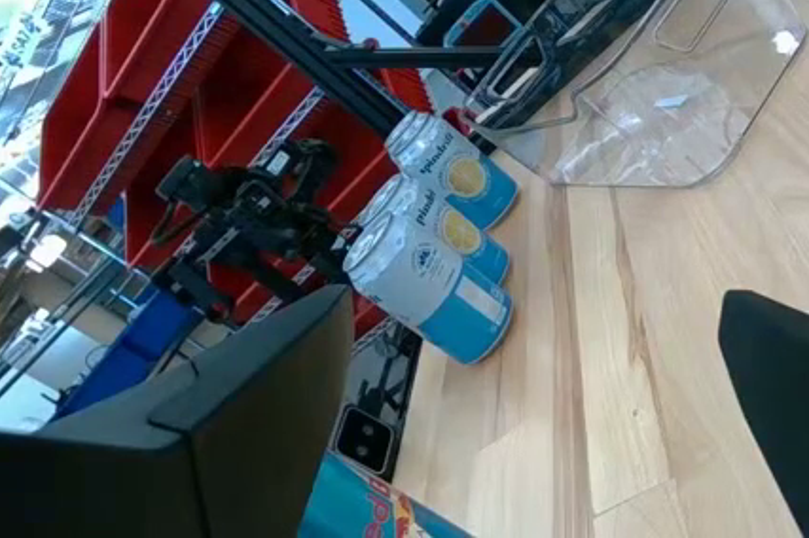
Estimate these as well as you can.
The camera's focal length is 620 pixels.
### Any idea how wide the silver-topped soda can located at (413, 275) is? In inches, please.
approximately 2.4 in

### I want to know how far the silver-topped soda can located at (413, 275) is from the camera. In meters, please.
approximately 0.428 m

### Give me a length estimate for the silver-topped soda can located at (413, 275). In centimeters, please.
approximately 12.8 cm

